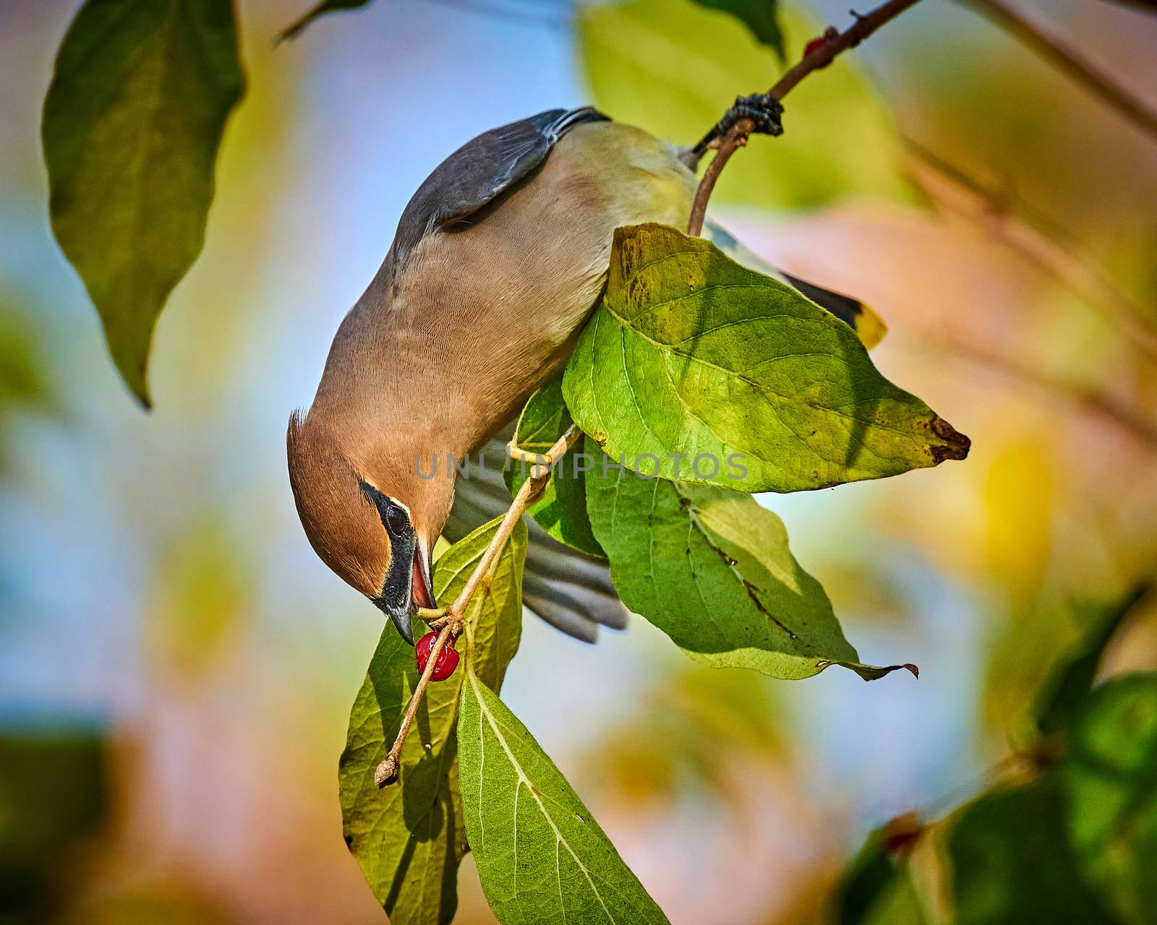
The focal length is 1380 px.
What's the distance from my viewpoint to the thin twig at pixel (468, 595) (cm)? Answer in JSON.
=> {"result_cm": 25.1}
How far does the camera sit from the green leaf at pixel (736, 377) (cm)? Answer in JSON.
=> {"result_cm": 23.4}
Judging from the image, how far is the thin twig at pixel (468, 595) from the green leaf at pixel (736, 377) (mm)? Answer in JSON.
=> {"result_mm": 63}
